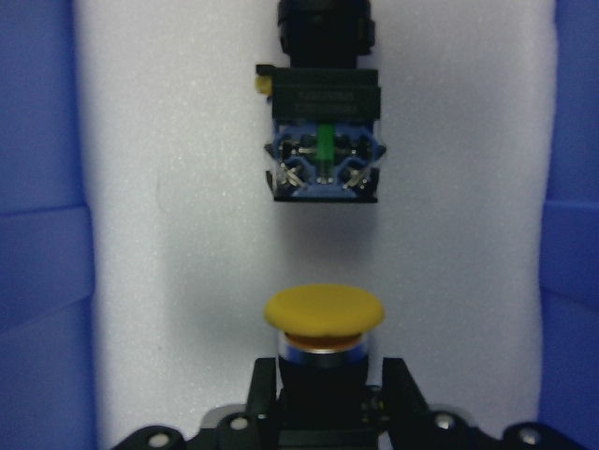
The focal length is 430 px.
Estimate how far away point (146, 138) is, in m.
0.159
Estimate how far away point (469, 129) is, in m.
0.161
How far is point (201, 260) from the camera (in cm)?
16.4
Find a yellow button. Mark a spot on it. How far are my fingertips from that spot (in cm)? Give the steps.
Where the fingertips would meet: at (335, 382), depth ≈ 16.0 cm
Yellow button: at (313, 309), depth ≈ 13.4 cm
Forward = object depth − fingertip depth = 13.4 − 16.0 = -2.6 cm
Right of the fingertips ≈ -0.9 cm
Down from the fingertips ≈ -3.2 cm
Straight-line distance = √(forward² + right² + down²) = √((-2.6)² + (-0.9)² + (-3.2)²) = 4.2 cm
